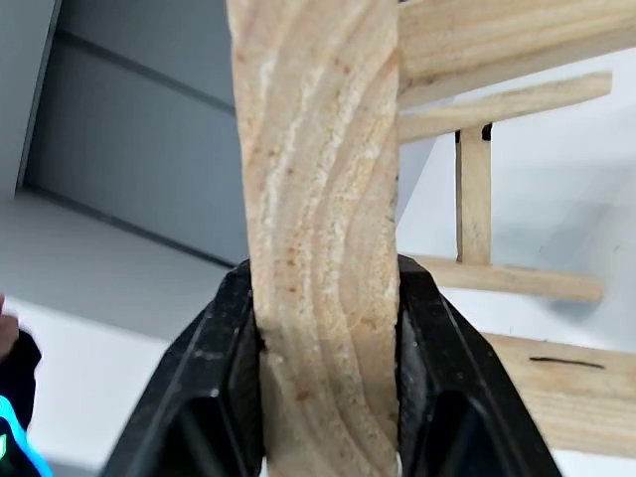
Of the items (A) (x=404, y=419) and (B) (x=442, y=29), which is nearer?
(A) (x=404, y=419)

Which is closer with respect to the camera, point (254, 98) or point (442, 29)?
point (254, 98)

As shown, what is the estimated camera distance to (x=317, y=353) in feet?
0.202

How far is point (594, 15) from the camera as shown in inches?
3.27

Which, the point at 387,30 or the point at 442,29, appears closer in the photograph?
the point at 387,30

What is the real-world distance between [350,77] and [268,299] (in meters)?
0.048

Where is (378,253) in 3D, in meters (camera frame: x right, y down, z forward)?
(0.011, 0.001, 0.061)

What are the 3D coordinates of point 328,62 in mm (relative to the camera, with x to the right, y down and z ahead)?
(1, -38, 61)

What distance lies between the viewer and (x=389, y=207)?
0.061 m

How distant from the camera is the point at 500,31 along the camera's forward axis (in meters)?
0.084

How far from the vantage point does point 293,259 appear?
60 mm

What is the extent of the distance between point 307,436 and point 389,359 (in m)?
0.024

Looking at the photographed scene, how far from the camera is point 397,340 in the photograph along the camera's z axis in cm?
6.4

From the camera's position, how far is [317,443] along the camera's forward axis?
0.064m

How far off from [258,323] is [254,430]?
2.1 centimetres

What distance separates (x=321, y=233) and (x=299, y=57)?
0.035 m

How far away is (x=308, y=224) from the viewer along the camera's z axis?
60mm

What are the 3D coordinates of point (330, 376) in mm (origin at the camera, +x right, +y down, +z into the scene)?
(1, 26, 62)

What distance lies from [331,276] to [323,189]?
18 mm

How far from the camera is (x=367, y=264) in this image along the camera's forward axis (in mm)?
61
